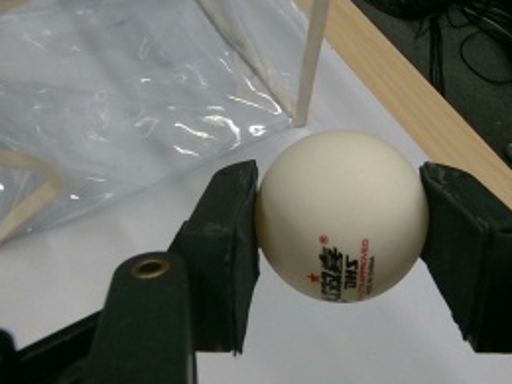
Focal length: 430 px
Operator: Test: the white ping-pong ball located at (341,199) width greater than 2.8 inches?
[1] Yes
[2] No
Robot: 2
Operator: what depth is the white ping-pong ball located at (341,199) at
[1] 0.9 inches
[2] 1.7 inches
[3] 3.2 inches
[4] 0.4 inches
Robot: 3
